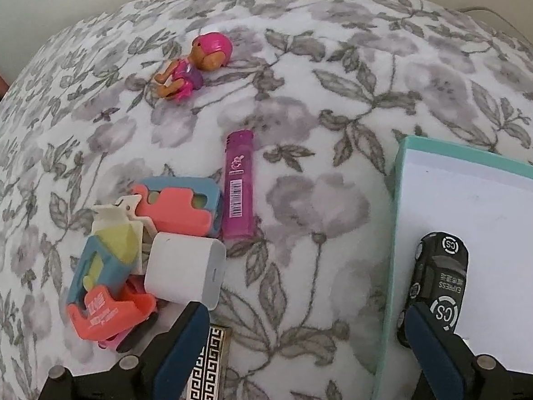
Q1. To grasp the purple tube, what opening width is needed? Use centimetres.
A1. 2 centimetres.

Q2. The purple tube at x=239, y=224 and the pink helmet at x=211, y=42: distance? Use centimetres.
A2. 17 centimetres.

